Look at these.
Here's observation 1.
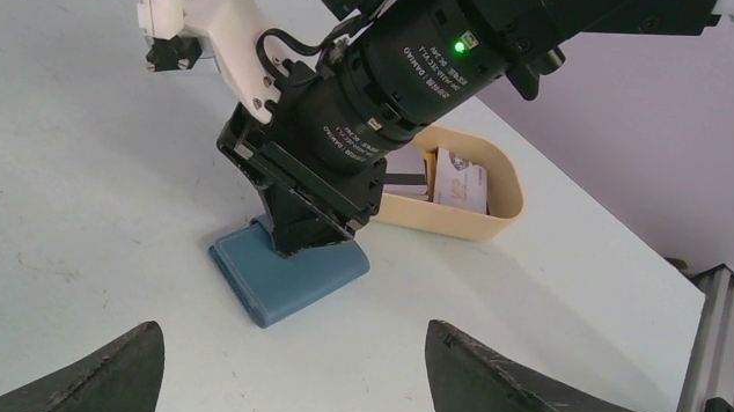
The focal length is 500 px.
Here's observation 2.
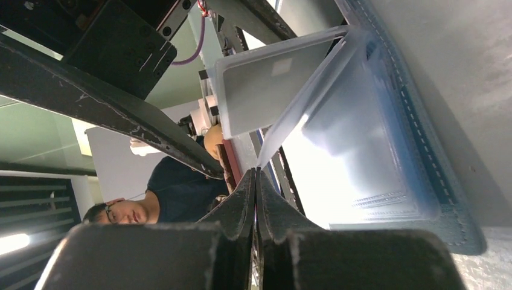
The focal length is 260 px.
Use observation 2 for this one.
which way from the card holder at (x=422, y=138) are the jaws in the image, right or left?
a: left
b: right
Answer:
a
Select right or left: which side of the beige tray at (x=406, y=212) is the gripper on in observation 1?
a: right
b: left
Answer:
b
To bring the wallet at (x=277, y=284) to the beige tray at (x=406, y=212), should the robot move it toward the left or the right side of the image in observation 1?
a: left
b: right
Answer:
b
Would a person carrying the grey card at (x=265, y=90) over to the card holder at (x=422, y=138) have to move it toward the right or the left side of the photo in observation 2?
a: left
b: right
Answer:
b
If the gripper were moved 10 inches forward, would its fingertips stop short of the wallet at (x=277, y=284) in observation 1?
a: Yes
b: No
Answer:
b
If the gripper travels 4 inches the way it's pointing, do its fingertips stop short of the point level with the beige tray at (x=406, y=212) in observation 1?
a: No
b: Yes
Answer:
b
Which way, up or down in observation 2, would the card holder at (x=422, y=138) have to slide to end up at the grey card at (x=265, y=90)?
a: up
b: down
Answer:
a
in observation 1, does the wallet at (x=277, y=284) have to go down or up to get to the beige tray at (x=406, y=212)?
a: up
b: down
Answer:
a
